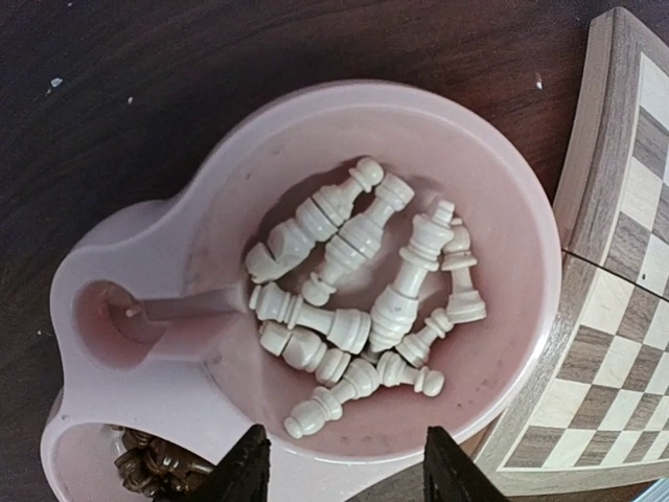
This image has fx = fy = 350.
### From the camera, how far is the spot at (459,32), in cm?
roughly 13.7 cm

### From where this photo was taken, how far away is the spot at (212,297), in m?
roughly 0.128 m

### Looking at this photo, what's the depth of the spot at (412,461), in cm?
roughly 12.1 cm

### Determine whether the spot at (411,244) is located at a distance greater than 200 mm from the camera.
no

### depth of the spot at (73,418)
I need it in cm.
roughly 10.8 cm

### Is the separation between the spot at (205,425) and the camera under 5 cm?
no

